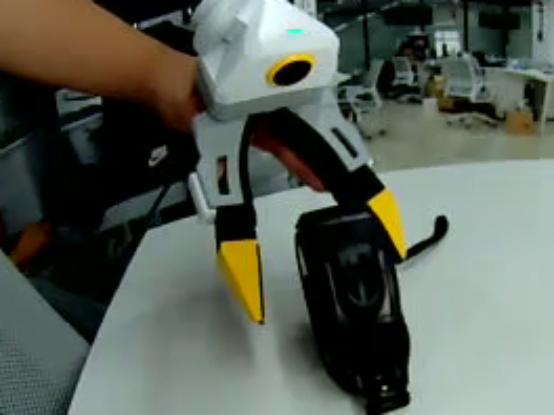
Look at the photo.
### Say how much deeper pixel 152,275 sits than pixel 64,363.
~11.8 cm

### How much farther into the scene does pixel 160,284 lie than pixel 466,328?
~16.6 cm

### what's the real distance pixel 64,363 to pixel 466,328
~30.7 cm

### Pixel 515,26 closer than pixel 80,76? Yes or no?
No

